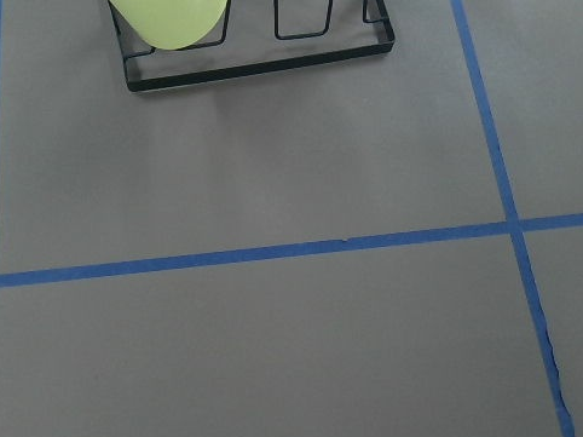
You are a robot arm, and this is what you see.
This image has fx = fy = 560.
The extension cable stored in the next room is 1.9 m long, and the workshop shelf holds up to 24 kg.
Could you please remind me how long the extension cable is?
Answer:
1.9 m
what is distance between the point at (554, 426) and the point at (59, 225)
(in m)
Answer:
~0.391 m
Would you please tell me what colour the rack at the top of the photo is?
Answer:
The rack is black.
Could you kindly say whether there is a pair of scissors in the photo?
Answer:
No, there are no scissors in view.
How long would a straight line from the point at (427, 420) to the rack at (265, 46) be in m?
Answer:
~0.322 m
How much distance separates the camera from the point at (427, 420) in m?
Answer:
~0.397 m
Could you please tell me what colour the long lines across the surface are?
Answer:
Blue
